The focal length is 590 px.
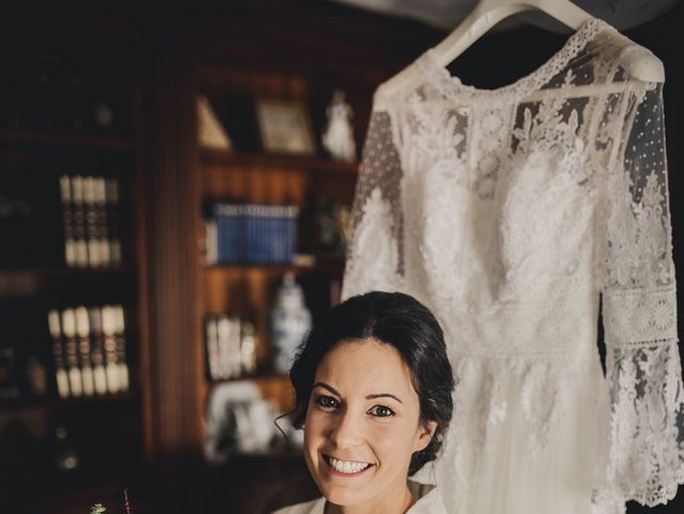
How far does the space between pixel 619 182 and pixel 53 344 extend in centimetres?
201

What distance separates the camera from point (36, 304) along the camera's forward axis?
89.3 inches

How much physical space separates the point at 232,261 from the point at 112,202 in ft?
1.88

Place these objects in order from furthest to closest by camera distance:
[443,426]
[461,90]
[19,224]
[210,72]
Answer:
[210,72] > [19,224] > [461,90] > [443,426]

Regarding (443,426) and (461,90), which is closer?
(443,426)

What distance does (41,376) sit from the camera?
2234 millimetres

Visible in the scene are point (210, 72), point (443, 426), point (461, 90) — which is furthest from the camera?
point (210, 72)

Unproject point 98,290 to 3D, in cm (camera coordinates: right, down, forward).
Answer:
(-102, 14, 246)

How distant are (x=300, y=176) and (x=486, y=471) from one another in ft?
6.41

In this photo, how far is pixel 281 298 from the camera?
2797mm

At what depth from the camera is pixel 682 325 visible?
1244 mm

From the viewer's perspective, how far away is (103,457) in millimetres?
2447

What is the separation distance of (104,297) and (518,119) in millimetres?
1822

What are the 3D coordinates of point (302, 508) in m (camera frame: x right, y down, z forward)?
(-0.09, 0.57, 1.33)

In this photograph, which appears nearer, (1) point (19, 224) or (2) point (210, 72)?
(1) point (19, 224)

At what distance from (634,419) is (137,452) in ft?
6.28

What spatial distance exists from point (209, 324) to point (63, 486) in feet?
2.70

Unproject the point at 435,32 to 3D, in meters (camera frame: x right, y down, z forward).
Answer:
(0.40, -0.96, 2.52)

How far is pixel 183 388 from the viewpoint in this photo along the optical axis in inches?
94.2

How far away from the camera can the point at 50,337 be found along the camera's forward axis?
2234 mm

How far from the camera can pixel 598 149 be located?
4.32 ft

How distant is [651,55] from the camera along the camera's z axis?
1.19 meters

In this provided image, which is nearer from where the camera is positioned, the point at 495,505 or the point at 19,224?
the point at 495,505
